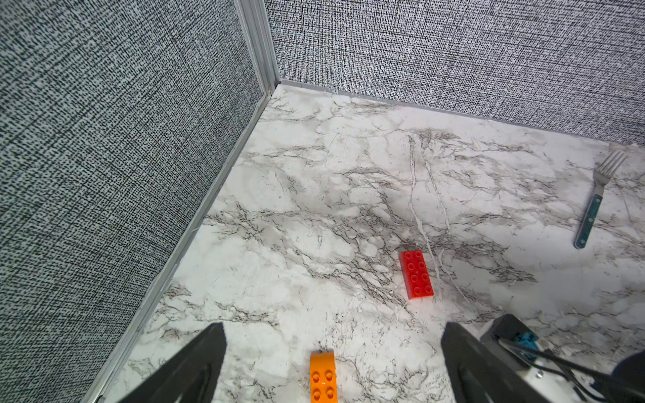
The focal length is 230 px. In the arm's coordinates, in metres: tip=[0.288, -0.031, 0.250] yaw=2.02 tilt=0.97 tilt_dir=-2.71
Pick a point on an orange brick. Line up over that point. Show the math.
Orange brick: at (321, 363)
Going straight down, the gripper lands at: (326, 336)
Error right in the picture ≈ -0.007 m
Error up in the picture ≈ -0.026 m
Picture right, in the arm's axes = (cos(yaw), sin(yaw)) = (cos(2.02), sin(2.02)) = (-0.434, 0.901)
Picture up, in the arm's axes = (-sin(yaw), cos(yaw)) = (-0.901, -0.434)
Move = error right × picture right + error up × picture up = -0.007 × (-0.434, 0.901) + (-0.026) × (-0.901, -0.434) = (0.026, 0.005) m
New position = tip + move = (0.288, -0.031) + (0.026, 0.005) = (0.314, -0.026) m
Distance to move = √(0.026² + 0.005²) = 0.026 m
Already lined up (within 0.02 m)? 0.026 ≥ 0.02, so no
